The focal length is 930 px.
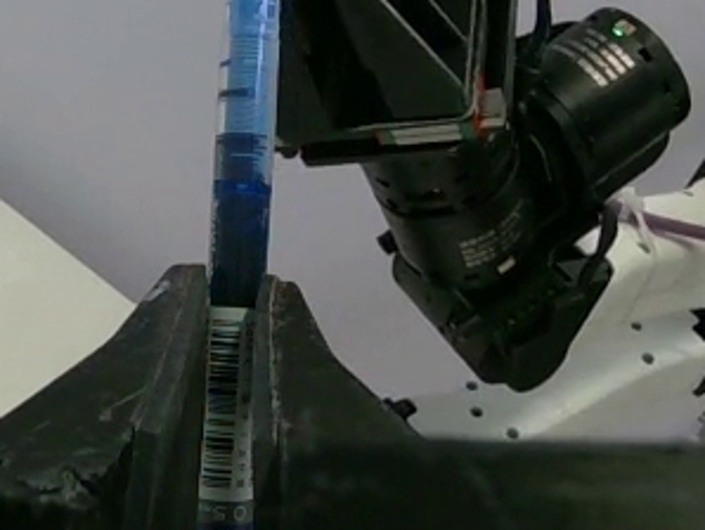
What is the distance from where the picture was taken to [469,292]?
1.242 ft

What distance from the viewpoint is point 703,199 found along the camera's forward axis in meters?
0.527

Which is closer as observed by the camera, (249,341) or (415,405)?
(249,341)

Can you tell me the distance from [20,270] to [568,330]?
0.456 m

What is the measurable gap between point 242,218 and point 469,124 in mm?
128

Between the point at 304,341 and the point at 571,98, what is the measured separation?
0.264m

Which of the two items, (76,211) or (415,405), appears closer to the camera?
(415,405)

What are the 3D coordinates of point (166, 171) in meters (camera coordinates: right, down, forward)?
(-0.160, -0.080, 0.784)

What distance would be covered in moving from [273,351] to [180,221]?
70.0 cm

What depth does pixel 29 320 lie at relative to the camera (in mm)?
655

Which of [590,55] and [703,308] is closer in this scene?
[590,55]

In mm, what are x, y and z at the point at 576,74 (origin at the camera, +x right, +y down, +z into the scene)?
(84, -72, 355)

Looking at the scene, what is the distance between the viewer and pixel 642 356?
1.796 feet

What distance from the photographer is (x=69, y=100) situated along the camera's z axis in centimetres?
77.7

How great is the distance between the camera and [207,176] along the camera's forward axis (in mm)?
781

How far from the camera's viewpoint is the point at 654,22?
0.711 metres

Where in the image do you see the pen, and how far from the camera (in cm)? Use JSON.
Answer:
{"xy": [244, 164], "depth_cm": 14.6}

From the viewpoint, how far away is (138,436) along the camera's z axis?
8.2 cm
